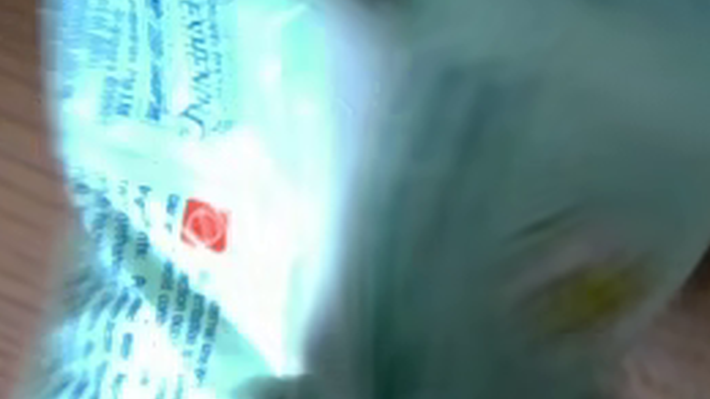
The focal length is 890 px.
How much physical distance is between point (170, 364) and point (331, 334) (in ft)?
0.07

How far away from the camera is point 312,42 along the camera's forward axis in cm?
8.2

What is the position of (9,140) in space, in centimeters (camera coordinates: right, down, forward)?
(-4.9, -0.9, 13.0)

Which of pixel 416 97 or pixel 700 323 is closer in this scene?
pixel 416 97

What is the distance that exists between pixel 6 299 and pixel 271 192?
0.225 ft

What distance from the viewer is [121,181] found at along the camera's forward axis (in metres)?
0.10

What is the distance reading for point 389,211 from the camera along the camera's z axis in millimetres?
83

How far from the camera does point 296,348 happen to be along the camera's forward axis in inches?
3.64

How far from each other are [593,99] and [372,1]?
0.02m

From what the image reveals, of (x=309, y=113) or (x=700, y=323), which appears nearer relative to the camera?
(x=309, y=113)

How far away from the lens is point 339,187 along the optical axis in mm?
85

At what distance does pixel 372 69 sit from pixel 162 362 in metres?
0.04

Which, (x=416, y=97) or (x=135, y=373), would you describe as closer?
(x=416, y=97)

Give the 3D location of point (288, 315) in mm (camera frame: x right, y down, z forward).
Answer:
(-7, 12, 92)

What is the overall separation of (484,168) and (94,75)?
0.142ft

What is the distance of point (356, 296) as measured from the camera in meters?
0.09

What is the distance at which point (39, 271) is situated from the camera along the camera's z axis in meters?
0.14

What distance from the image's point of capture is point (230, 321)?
0.10 m

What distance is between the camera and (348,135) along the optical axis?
8.3 centimetres

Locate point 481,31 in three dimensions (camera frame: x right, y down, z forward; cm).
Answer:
(1.1, -1.5, 7.8)
